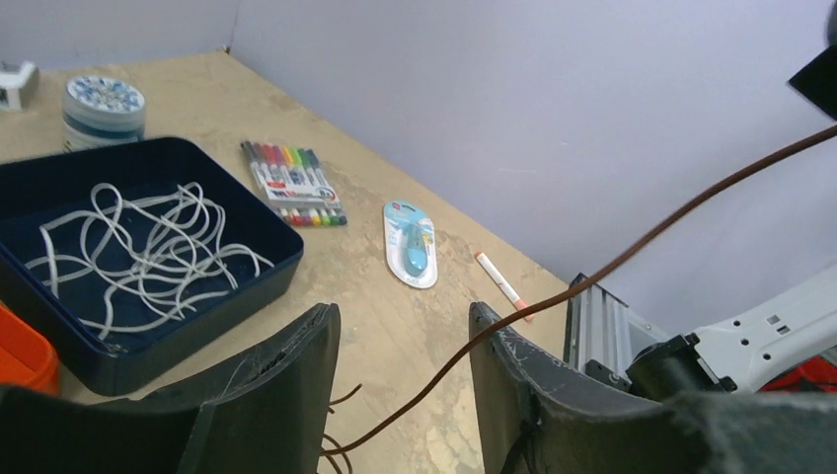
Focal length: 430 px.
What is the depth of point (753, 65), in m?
0.524
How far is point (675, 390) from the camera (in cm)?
39.1
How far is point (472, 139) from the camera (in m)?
0.682
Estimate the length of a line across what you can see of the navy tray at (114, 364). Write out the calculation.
Actual span ~ 19.5 cm
Opposite edges: (40, 158), (218, 336)
Apparent span = sqrt((218 - 40)**2 + (336 - 158)**2) = 252 px
